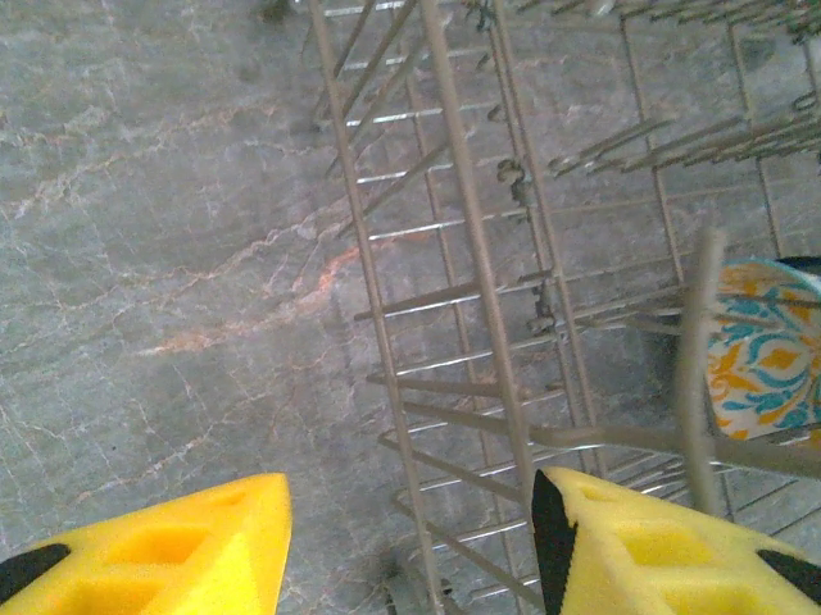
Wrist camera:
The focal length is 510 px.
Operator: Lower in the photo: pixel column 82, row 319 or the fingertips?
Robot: the fingertips
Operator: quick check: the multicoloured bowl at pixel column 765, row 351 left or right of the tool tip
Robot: right
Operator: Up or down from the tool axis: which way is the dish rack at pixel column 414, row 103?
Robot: up
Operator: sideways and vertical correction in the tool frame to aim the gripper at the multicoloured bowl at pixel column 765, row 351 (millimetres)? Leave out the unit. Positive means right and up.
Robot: (231, -95)
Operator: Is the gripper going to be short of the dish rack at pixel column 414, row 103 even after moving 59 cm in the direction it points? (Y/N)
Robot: N
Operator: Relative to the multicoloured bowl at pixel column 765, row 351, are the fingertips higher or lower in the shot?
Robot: lower
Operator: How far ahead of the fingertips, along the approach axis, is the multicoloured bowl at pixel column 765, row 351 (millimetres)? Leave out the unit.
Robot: 215
